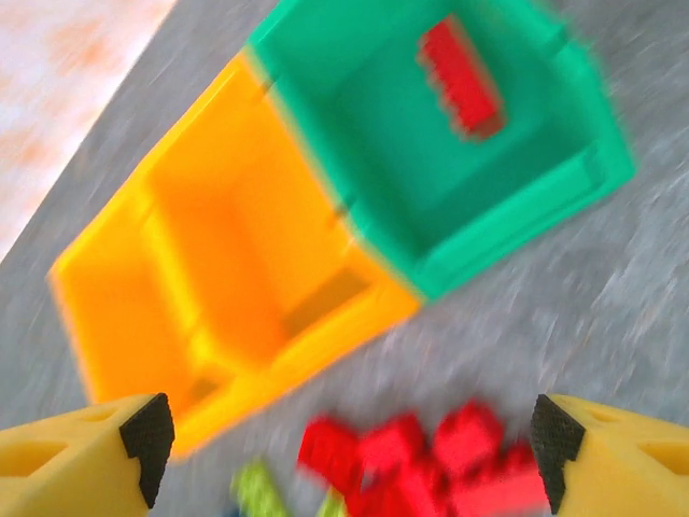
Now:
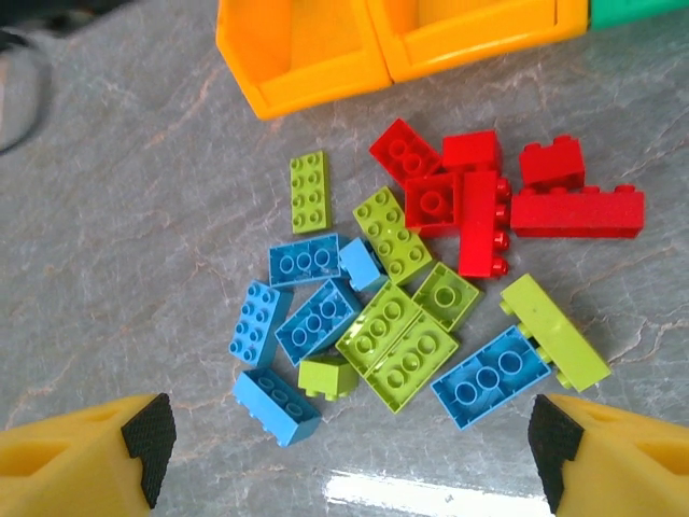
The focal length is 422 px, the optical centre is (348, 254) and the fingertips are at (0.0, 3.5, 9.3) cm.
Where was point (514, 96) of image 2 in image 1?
[397, 358]
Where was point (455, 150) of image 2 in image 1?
[377, 445]
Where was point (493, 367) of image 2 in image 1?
out of view
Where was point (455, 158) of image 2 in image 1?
[380, 458]
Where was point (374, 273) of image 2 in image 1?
out of view
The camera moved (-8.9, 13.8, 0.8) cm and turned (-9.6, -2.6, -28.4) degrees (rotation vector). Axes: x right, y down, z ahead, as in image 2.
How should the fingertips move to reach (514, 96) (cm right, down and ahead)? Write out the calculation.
In image 1: (397, 358)
Lens distortion: small
Corrected for the turn = (397, 358) rotated by (9.6, 2.6, 28.4) degrees = (377, 303)
Shift in y = 303 - 96 = 207 px
Pixels from centre = 303 - 254 = 49 px
Depth = (focal length * move down - pixels from centre * move ahead) / shift = (422 * 13.8 - 49 * 0.8) / 207 = (5823.6 - 39.2) / 207 = 5784.4 / 207 = 27.9 cm
Right of the camera ~ 11.0 cm
Down from the camera ~ -10.6 cm
From the fingertips = (right, down, depth) - fingertips = (11.0, -10.6, 27.9) - (0.0, 3.5, 9.3) = (11.0, -14.1, 18.6) cm
Between the fingers? no
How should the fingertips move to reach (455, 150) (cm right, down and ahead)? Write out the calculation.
In image 1: (377, 445)
Lens distortion: small
Corrected for the turn = (377, 445) rotated by (9.6, 2.6, 28.4) degrees = (321, 364)
Shift in y = 364 - 150 = 214 px
Pixels from centre = 364 - 254 = 110 px
Depth = (focal length * move down - pixels from centre * move ahead) / shift = (422 * 13.8 - 110 * 0.8) / 214 = (5823.6 - 88) / 214 = 5735.6 / 214 = 26.8 cm
Right of the camera = (x - centre x) * depth / focal length = (455 - 348) * 26.8 / 422 = 6.8 cm
Down from the camera = (y - centre y) * depth / focal length = (150 - 254) * 26.8 / 422 = -6.6 cm
From the fingertips = (right, down, depth) - fingertips = (6.8, -6.6, 26.8) - (0.0, 3.5, 9.3) = (6.8, -10.1, 17.5) cm
Between the fingers? no
